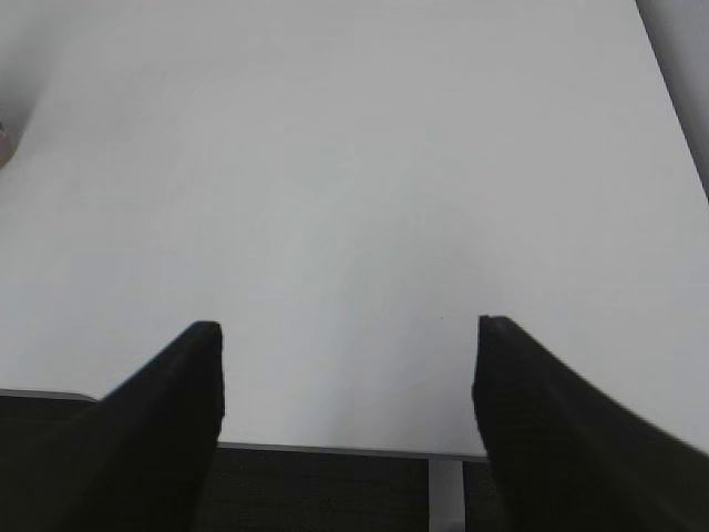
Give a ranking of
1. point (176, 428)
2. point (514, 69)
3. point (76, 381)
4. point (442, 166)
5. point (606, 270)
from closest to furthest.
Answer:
1. point (176, 428)
2. point (76, 381)
3. point (606, 270)
4. point (442, 166)
5. point (514, 69)

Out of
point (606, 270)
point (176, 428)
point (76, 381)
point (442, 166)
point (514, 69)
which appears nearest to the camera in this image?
point (176, 428)

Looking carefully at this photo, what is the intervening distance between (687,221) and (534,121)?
14.0cm

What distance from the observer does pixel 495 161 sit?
43.9cm

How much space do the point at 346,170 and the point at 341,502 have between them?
789 millimetres

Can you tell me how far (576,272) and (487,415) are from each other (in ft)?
1.00

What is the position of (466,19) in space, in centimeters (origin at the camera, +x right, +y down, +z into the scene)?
(10.6, -21.9, 52.8)

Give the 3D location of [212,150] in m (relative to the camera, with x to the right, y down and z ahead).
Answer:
(-0.117, -0.077, 0.439)

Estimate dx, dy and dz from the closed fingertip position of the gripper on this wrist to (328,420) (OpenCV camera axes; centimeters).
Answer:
(-1.6, 8.1, 21.2)

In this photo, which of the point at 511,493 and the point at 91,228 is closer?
the point at 511,493

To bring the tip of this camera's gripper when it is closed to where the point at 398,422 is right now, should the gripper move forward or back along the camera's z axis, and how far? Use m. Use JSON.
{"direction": "forward", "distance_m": 0.212}

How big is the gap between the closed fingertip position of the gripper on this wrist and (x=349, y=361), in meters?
0.24

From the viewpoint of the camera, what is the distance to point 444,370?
0.35m

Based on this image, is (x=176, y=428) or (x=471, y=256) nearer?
(x=176, y=428)

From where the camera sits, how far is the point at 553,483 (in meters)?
0.08

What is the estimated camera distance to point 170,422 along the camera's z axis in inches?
3.48

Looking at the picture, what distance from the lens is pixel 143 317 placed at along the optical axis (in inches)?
14.36

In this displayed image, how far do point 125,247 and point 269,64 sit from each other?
21.0cm

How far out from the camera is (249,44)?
1.651ft

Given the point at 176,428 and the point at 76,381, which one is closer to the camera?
the point at 176,428

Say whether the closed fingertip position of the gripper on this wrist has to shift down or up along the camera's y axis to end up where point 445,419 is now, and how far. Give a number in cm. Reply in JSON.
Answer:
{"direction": "down", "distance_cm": 8.1}

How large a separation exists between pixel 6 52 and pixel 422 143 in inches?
15.04

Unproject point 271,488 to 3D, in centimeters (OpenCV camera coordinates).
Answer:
(-15.9, 45.3, 102.4)

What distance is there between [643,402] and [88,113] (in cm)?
46.7

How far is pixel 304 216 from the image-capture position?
0.41 meters

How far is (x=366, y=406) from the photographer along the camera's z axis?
338 millimetres

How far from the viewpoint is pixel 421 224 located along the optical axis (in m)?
0.41
